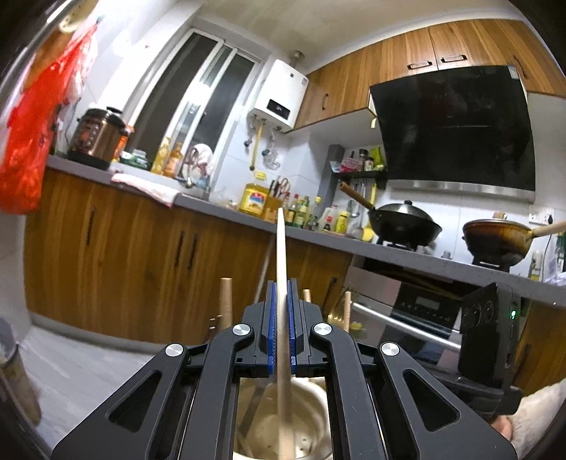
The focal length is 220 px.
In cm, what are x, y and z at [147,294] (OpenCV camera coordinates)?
(-57.3, 25.5, 76.4)

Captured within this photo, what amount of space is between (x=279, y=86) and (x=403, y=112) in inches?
37.45

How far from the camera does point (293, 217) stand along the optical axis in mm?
1335

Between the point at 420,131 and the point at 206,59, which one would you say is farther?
the point at 206,59

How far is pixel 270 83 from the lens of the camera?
1.33 m

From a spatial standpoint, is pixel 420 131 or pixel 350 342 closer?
pixel 350 342

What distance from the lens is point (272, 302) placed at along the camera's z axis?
104 mm

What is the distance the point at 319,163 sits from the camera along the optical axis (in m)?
1.57

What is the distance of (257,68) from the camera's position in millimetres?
1568

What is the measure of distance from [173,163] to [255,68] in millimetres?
1183

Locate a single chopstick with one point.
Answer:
[281,254]

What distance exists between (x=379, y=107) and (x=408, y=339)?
1.13 m

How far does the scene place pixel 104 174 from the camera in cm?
58.2

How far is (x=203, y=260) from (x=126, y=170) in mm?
811

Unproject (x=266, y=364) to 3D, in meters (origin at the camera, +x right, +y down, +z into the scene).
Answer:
(-0.006, 0.046, 0.067)

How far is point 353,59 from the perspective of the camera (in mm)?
1140

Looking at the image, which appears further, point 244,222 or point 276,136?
point 276,136

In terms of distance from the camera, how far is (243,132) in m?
1.46
